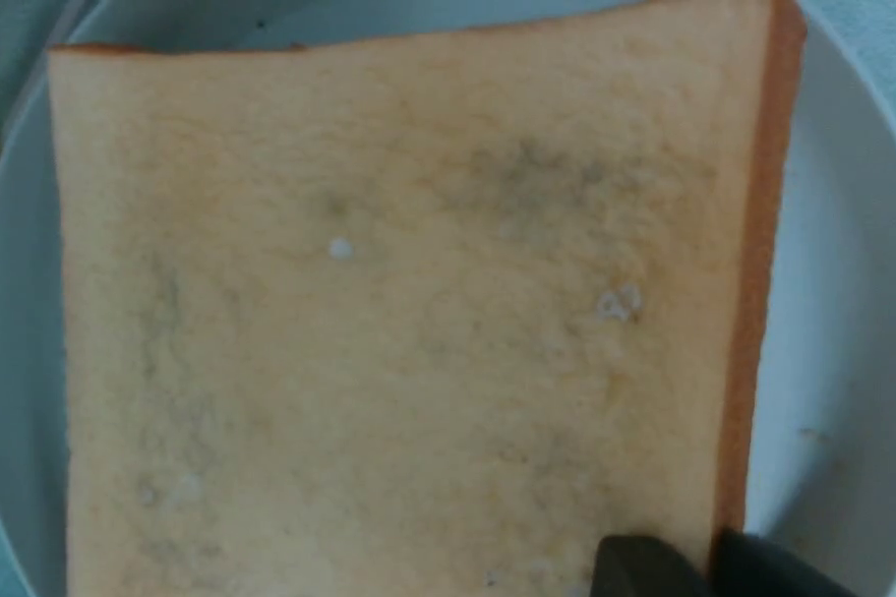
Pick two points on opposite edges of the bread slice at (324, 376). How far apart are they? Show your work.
Actual span ≈ 10.1 cm
Edges: (68, 385), (758, 361)
Span in pixels = √((758 - 68)² + (385 - 361)²) = 690 px
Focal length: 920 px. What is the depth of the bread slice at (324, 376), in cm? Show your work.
Distance from the camera = focal length · actual span / span in pixels = 920 · 10.1 / 690 = 13.5 cm
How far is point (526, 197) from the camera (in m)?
0.12
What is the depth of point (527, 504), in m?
0.12
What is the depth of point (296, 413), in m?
0.13
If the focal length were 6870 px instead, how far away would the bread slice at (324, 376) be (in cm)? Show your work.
Distance from the camera = focal length · actual span / span in pixels = 6870 · 10.1 / 690 = 100.6 cm
